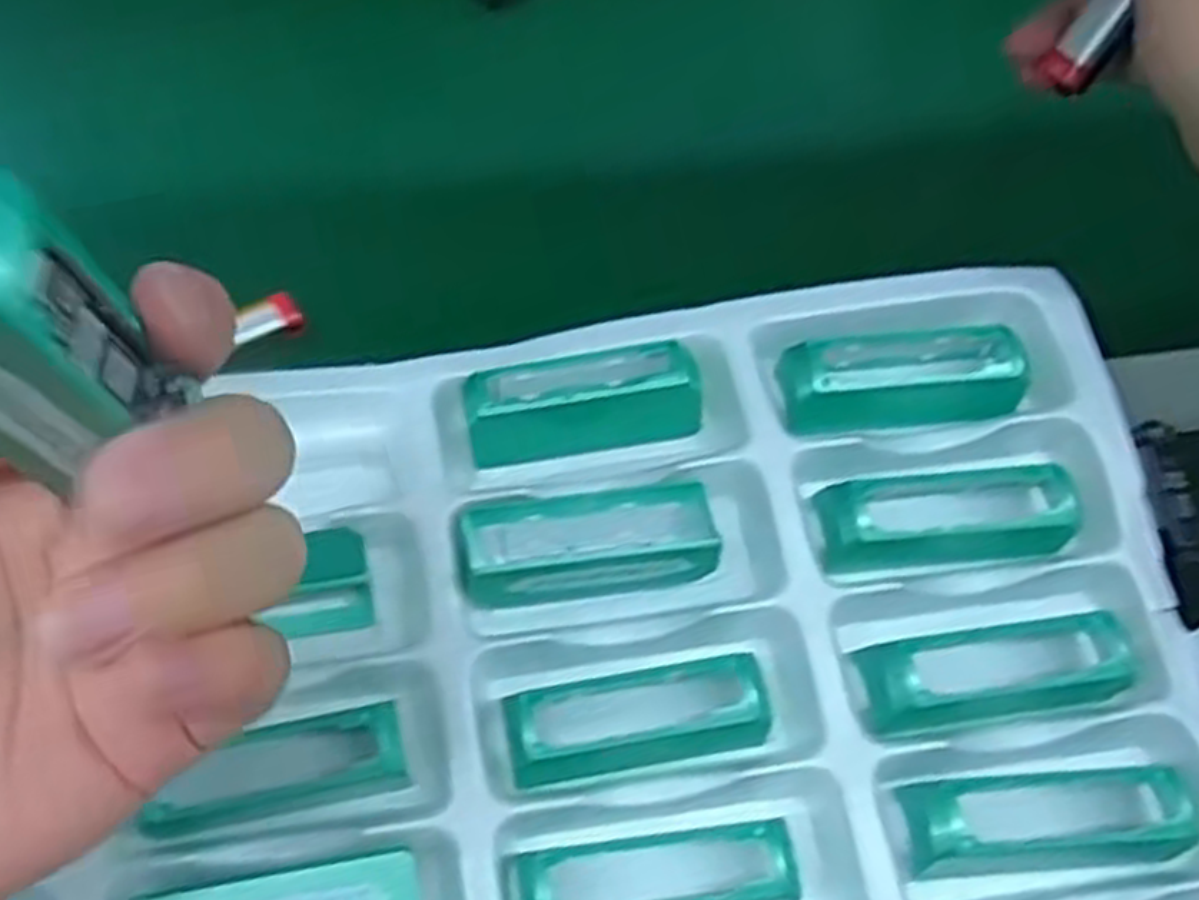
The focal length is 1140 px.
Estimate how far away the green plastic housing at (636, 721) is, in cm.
34.0
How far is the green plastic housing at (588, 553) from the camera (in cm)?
36.8
